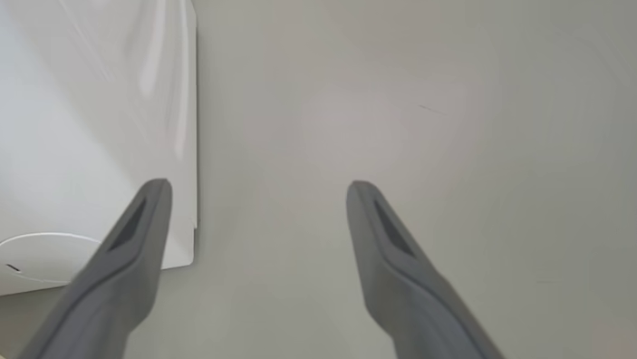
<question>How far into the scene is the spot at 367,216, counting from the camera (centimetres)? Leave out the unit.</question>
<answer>10</answer>
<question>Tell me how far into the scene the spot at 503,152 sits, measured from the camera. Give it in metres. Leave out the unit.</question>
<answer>0.52</answer>
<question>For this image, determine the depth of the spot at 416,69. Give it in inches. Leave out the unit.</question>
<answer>24</answer>
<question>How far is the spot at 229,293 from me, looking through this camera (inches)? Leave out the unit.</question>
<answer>18</answer>
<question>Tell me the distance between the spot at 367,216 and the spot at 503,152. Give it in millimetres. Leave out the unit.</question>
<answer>469</answer>
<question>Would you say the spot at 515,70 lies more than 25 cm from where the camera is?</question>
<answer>yes</answer>
